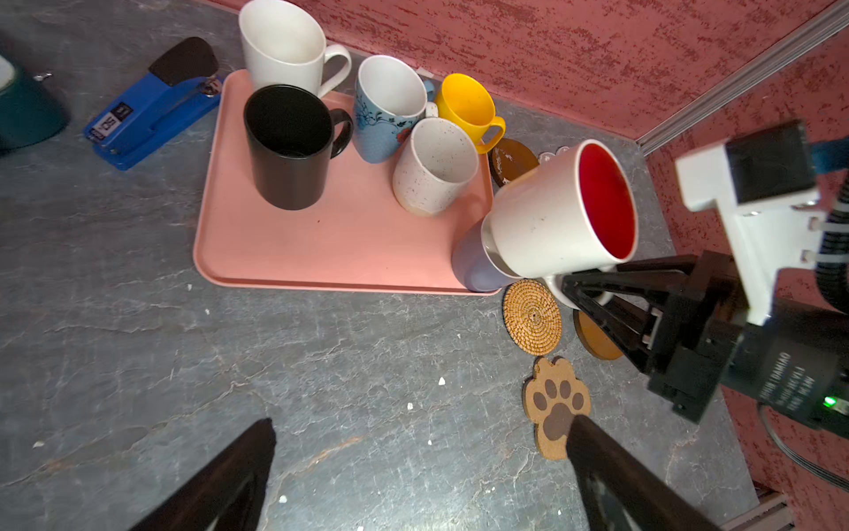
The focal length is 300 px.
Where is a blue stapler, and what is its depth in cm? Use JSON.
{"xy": [175, 94], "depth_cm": 31.6}
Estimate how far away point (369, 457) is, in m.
0.316
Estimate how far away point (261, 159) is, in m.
0.283
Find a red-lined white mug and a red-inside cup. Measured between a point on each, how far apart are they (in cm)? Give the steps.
Red-lined white mug: at (564, 213), depth ≈ 19.8 cm
Red-inside cup: at (606, 194), depth ≈ 24.6 cm
Offset in the image plane ≈ 6.1 cm
Depth offset = 24.6 − 19.8 = 4.8 cm
Total distance = √(offset in the image plane² + depth offset²) = √(6.1² + 4.8²) = 7.8 cm
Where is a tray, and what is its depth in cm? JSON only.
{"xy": [352, 244], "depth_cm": 37.7}
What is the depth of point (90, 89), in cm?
32.0
